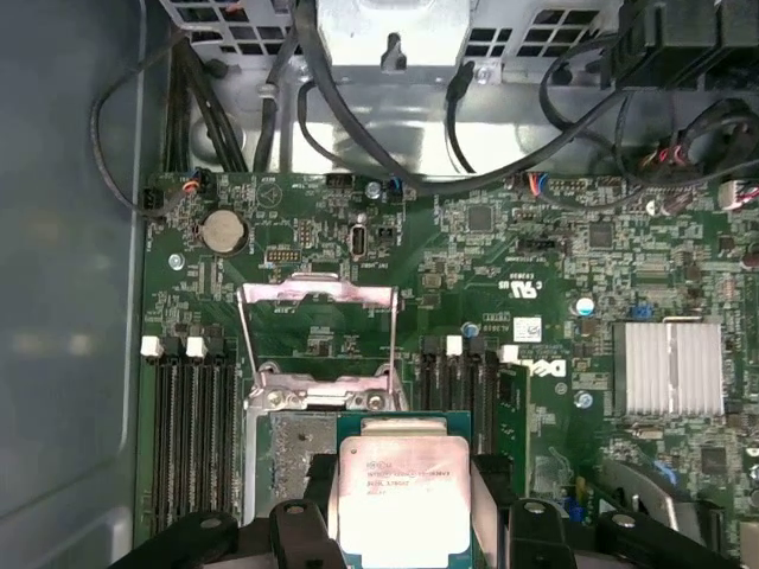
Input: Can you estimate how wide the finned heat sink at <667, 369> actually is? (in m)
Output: approximately 0.045 meters
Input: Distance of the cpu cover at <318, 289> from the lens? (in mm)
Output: approximately 223 millimeters
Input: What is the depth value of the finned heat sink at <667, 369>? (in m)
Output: approximately 0.209 meters
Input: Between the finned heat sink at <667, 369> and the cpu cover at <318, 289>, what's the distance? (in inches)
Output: approximately 6.4 inches
